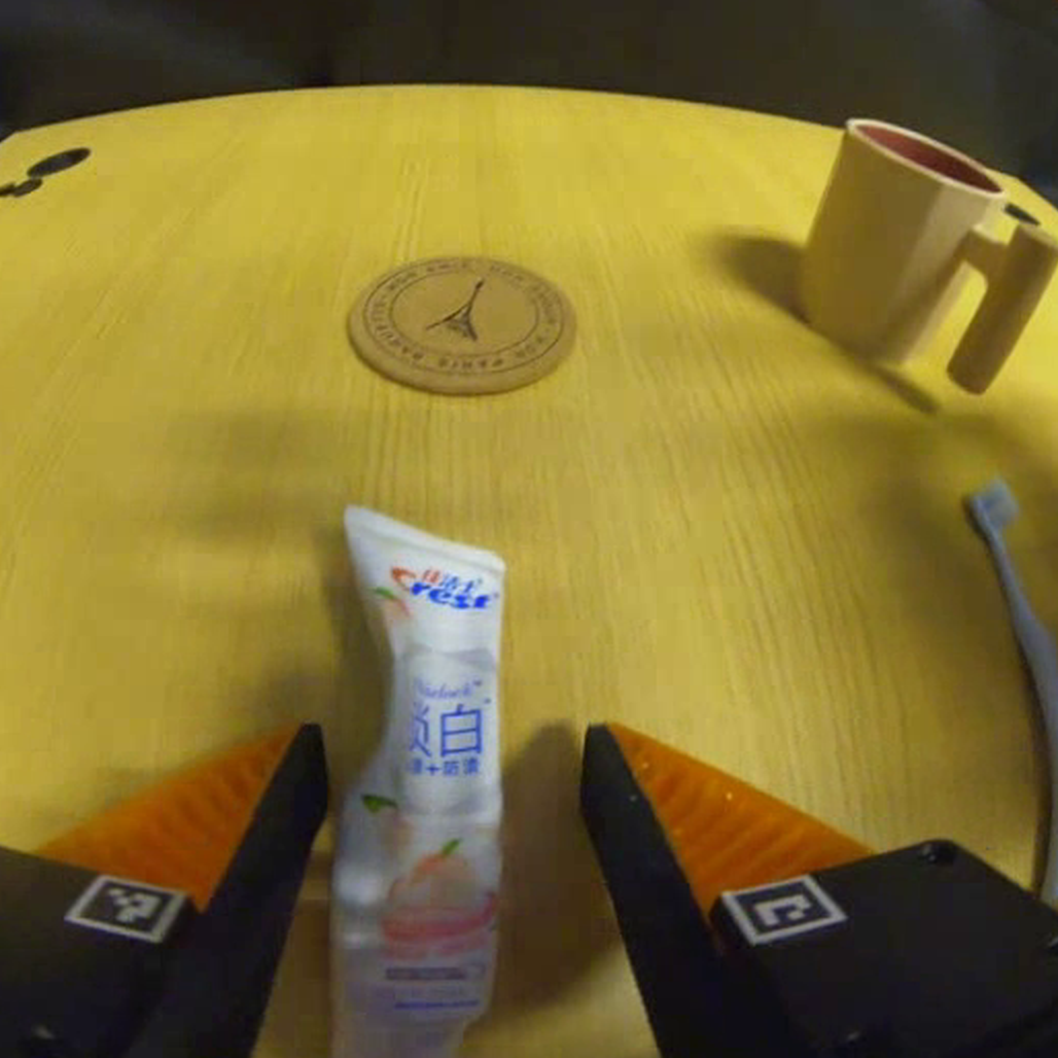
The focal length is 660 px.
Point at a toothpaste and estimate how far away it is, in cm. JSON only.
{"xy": [422, 789], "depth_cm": 11.9}
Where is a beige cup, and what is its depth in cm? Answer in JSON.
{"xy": [902, 243], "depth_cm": 20.8}
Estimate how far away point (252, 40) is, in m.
0.423
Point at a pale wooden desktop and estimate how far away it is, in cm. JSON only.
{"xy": [7, 521], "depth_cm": 18.6}
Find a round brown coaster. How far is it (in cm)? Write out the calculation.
Position in the image: (462, 324)
Endpoints: (348, 326), (573, 326)
Span in the image = 573 - 348 = 225 px
Physical span: about 9.0 cm
Distance from the camera = focal length * physical span / span in the image = 660 * 9.0 / 225 = 26.4 cm
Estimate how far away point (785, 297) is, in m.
0.284
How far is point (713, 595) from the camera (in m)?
0.179
